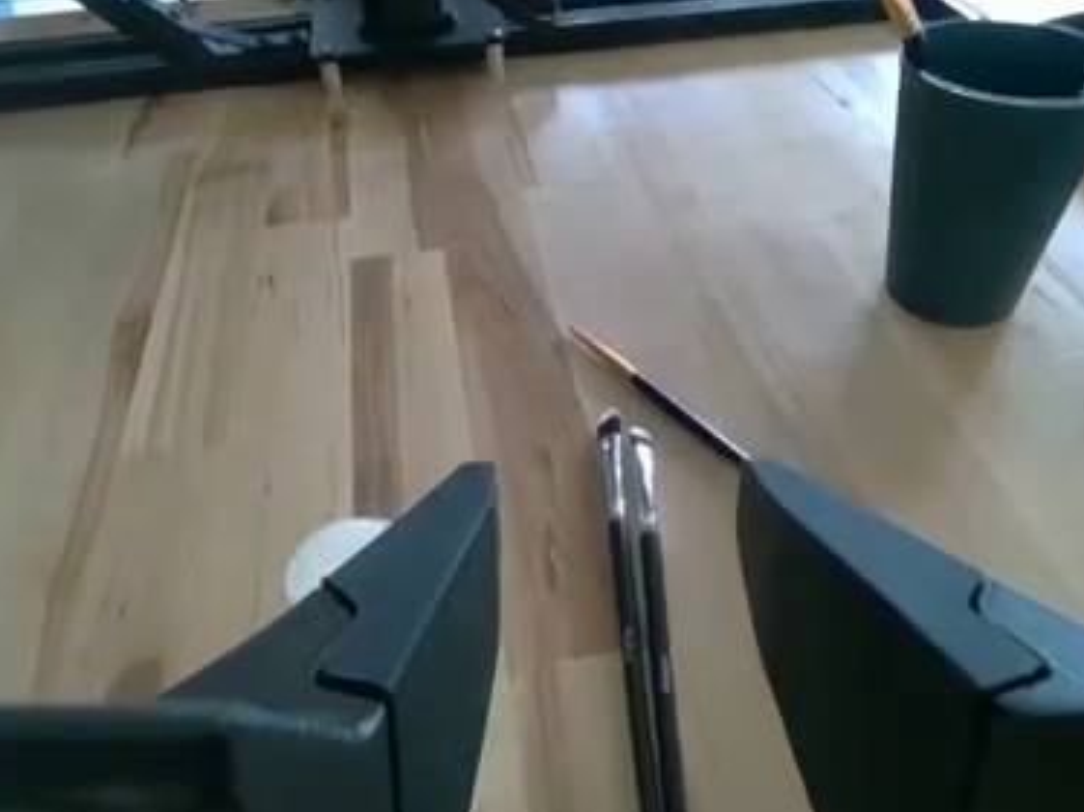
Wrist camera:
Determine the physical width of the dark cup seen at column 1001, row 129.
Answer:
7 centimeters
